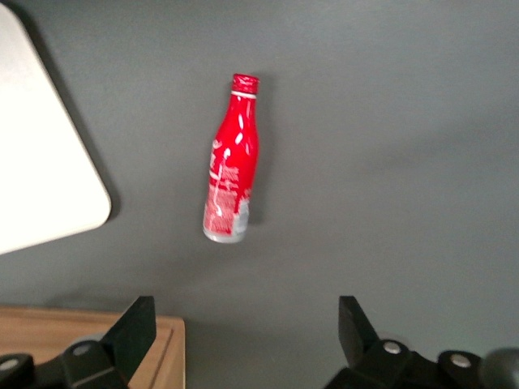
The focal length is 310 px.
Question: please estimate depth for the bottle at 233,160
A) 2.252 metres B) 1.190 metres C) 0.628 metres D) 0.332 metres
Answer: D

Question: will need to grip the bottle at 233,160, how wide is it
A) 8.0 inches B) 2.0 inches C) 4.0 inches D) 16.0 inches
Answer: B

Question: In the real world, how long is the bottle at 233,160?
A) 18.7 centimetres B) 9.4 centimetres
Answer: A

